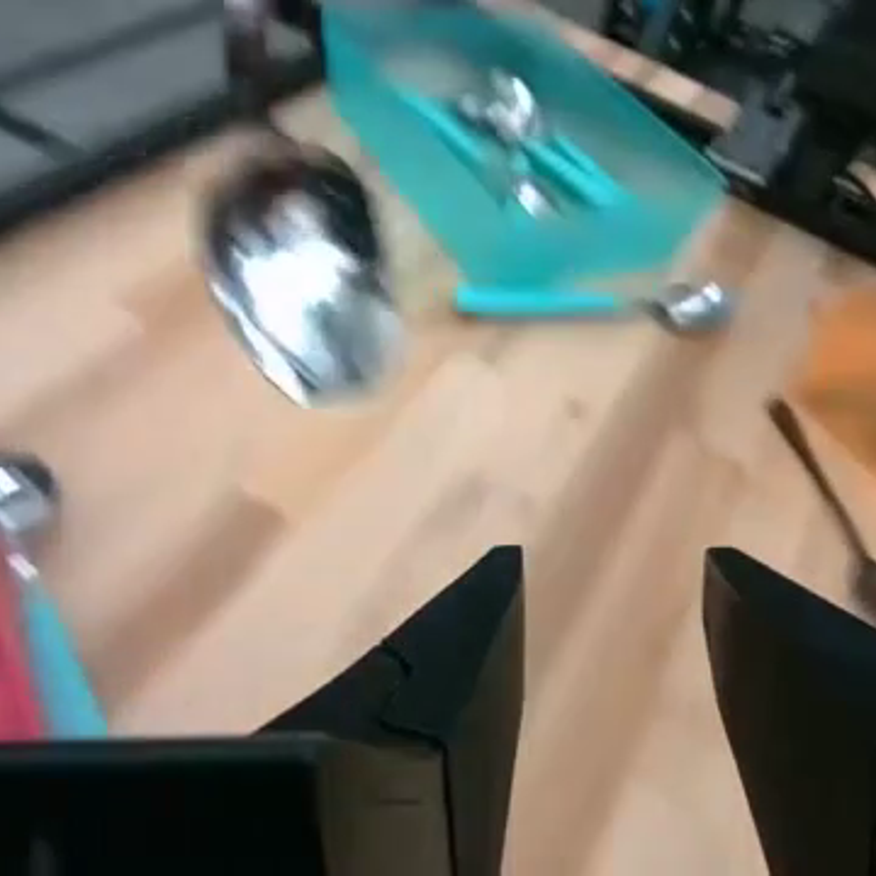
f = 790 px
What is the lateral distance, with direction, from the gripper tips to the handle near (x=500, y=302), in m? Answer in a sentence.

To be in line with the handle near (x=500, y=302), the fingertips should slide 0.037 meters left.

Am I, at my fingertips, closer than 0.1 meters to the spoon near (x=13, y=487)? Write 1 for yes and 0 for no.

0

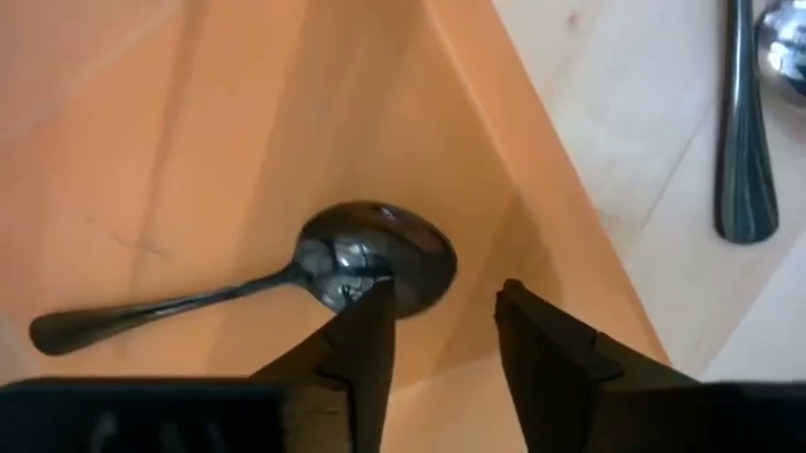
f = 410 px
What is the lateral distance, with direction, from the gripper tips to the black spoon near (x=368, y=244), in m? Answer in a sentence.

To be in line with the black spoon near (x=368, y=244), the fingertips should slide 0.024 meters left.

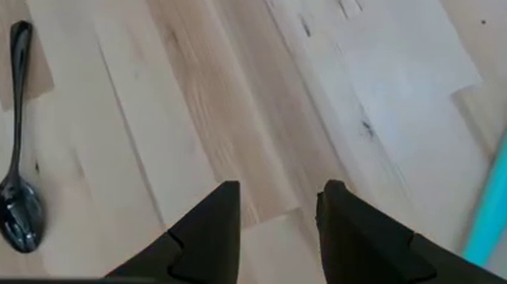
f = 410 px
What is the lateral distance, with direction, from the gripper tips to the black spoon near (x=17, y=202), in m? Answer in a sentence.

To be in line with the black spoon, the fingertips should slide 0.167 meters left.

